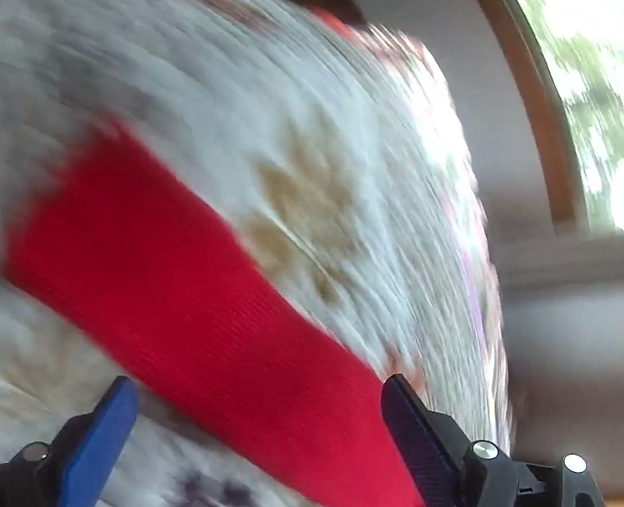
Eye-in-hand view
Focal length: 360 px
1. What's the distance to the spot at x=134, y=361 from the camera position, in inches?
Around 5 inches.
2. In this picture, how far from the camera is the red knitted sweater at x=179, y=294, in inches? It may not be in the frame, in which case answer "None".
Around 6 inches.
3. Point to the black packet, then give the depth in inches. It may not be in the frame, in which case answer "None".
None
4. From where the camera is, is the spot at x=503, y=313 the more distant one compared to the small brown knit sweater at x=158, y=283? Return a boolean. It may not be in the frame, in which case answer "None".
None
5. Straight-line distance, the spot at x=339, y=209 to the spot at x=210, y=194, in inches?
Around 4 inches.
